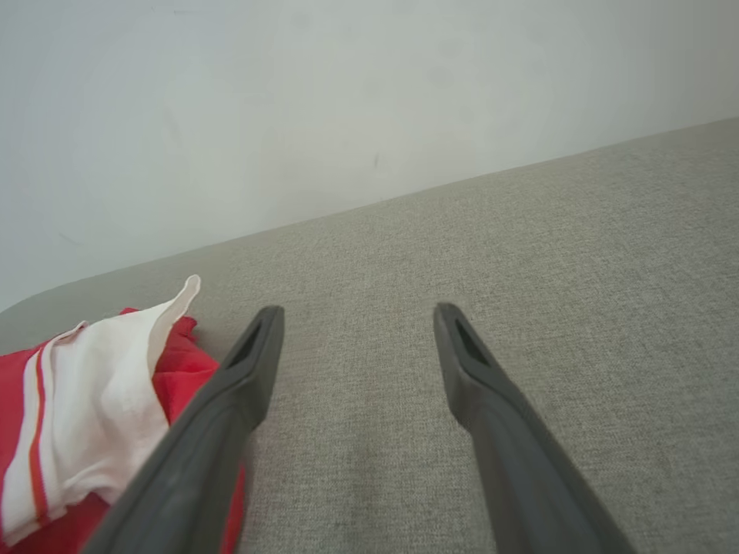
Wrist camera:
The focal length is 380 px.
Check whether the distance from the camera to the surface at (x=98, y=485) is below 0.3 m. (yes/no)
Yes.

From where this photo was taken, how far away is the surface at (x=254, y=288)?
Somewhere near 294 mm.

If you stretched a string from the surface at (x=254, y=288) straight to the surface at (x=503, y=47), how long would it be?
About 388 mm apart.

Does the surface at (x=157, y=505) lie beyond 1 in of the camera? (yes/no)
Yes.

